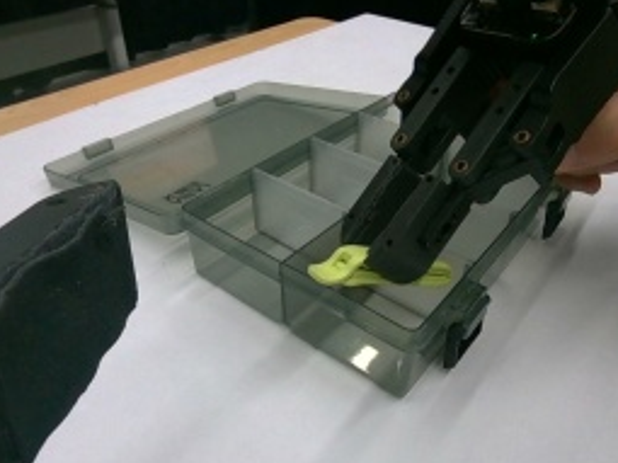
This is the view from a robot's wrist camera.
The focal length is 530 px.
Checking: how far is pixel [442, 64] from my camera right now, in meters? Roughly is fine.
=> Roughly 0.21 meters
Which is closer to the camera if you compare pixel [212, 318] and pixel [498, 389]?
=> Pixel [498, 389]
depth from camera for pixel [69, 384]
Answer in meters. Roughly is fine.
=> Roughly 0.08 meters
